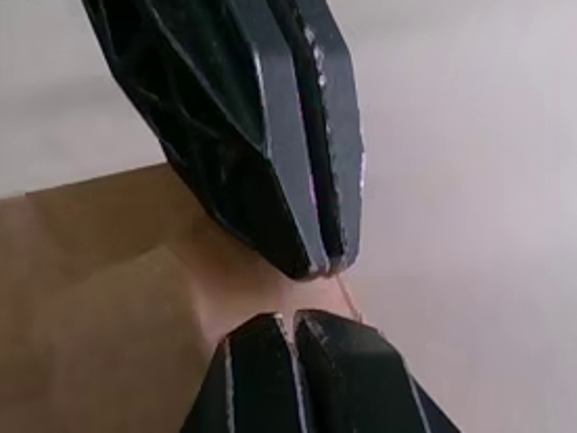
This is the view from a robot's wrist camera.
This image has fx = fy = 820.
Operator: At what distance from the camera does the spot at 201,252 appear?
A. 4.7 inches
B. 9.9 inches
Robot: A
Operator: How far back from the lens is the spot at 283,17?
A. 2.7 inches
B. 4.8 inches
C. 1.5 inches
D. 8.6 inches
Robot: B
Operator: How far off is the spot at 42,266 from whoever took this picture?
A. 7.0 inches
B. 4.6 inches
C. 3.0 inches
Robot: B
